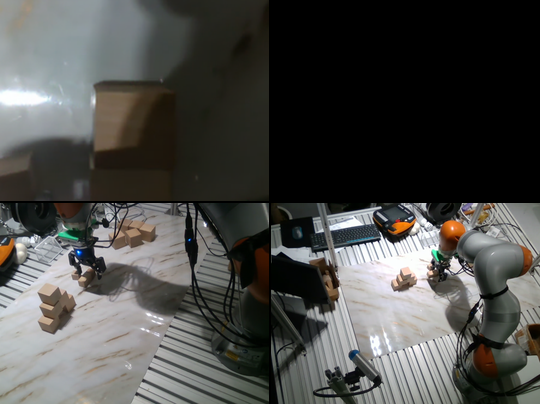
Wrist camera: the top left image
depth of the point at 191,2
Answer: 0.230 metres.
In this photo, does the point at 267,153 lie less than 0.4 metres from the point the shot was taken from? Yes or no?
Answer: Yes.
